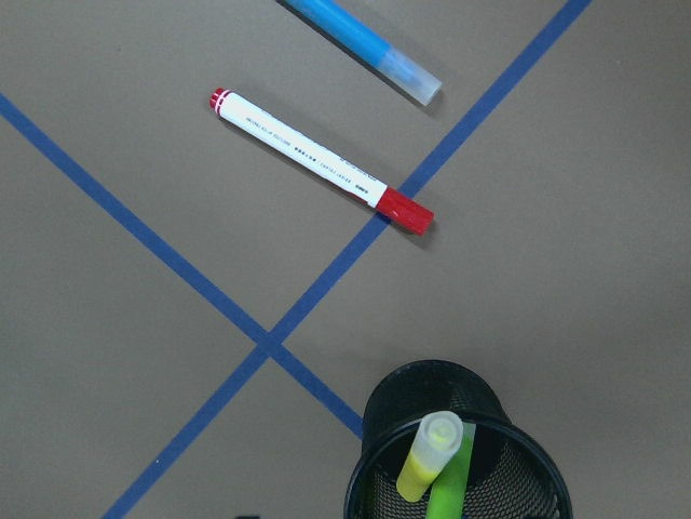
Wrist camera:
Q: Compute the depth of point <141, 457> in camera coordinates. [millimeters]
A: 305 millimeters
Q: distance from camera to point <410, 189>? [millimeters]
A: 286 millimeters
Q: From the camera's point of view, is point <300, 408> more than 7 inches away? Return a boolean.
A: true
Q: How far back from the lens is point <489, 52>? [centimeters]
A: 28 centimeters
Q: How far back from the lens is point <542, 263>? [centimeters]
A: 28 centimeters
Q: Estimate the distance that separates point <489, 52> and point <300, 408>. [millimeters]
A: 232 millimeters
